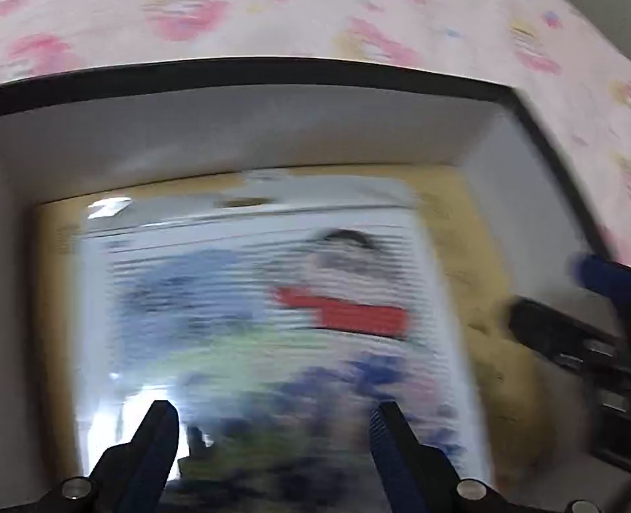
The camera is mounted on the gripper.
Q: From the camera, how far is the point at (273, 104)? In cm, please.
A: approx. 18.2 cm
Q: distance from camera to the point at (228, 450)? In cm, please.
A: approx. 14.1 cm
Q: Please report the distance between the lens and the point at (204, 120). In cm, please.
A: approx. 17.6 cm
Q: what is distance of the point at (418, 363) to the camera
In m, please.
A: approx. 0.176 m
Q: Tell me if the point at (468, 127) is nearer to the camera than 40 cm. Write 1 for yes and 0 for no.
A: 1
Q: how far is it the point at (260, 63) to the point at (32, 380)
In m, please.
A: approx. 0.166 m
